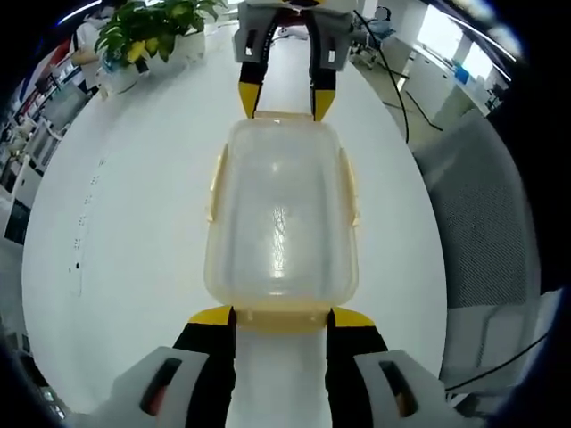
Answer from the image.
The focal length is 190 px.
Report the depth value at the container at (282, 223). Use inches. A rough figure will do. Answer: It's about 7 in away.
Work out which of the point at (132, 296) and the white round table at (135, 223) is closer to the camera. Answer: The closer one is the point at (132, 296).
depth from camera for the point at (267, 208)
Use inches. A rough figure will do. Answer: It's about 8 in away.
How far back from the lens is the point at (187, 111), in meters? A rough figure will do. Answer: 0.28 m from the camera.
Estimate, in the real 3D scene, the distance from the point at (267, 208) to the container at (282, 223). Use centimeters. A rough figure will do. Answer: That's roughly 2 cm.
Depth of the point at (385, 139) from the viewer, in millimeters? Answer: Around 277 mm.
